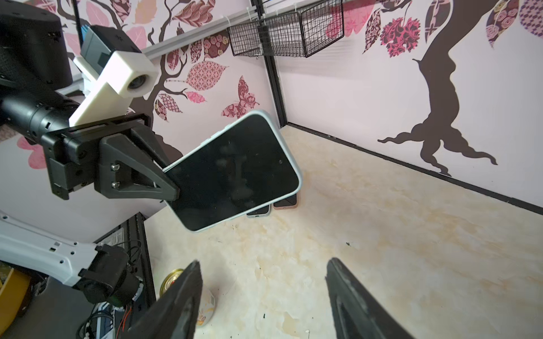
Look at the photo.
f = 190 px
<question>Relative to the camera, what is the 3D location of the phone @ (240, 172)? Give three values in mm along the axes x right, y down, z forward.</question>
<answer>(-22, 8, 171)</answer>
